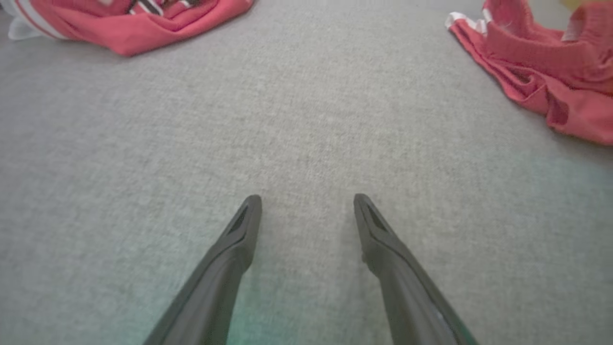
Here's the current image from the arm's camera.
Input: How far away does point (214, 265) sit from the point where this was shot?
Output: 2.8 inches
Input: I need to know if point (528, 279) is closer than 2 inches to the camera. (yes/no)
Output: no
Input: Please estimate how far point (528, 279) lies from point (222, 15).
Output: 10.1 inches
